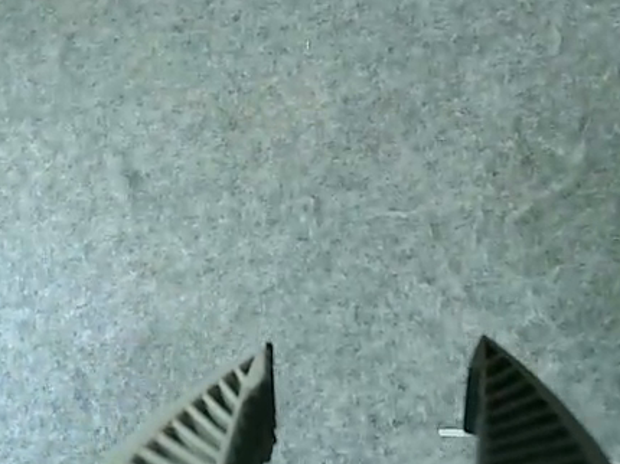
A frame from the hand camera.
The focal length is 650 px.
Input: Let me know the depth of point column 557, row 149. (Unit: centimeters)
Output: about 32.4 cm
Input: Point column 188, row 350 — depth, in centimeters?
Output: about 36.3 cm
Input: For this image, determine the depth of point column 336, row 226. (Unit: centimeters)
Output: about 35.8 cm
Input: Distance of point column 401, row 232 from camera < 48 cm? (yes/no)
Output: yes
